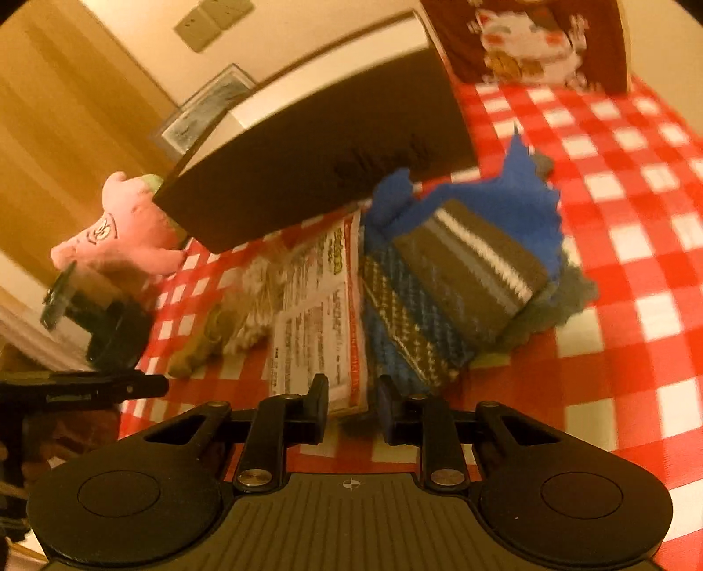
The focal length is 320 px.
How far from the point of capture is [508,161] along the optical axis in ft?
0.67

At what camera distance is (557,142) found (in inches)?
8.67

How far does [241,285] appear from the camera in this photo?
0.978 feet

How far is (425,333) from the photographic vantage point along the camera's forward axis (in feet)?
0.55

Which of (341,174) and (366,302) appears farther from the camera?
(341,174)

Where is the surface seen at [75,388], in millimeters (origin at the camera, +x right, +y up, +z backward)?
(-186, -57, -158)

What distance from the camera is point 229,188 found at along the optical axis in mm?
305

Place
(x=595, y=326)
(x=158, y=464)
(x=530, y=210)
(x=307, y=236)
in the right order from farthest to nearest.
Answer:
1. (x=307, y=236)
2. (x=530, y=210)
3. (x=595, y=326)
4. (x=158, y=464)

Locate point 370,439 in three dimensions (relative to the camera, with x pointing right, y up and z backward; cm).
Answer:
(1.2, -8.0, -18.4)

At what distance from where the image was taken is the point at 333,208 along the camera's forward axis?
319 millimetres

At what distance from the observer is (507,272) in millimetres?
154

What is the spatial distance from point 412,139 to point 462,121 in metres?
0.04

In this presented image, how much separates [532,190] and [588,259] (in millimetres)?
57

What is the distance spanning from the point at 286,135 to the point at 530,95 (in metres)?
0.27

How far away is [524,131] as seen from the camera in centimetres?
24.7

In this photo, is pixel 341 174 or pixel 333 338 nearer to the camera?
pixel 333 338

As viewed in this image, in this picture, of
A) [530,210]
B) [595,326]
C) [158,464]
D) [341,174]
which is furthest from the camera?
[341,174]

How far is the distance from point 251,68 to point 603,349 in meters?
0.71

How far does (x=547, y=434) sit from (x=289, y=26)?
67.0 cm

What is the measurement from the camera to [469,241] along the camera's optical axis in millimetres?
176

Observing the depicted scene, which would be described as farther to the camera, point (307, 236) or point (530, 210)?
point (307, 236)

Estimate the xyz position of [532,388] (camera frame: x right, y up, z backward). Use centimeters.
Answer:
(9.6, -4.5, -15.1)
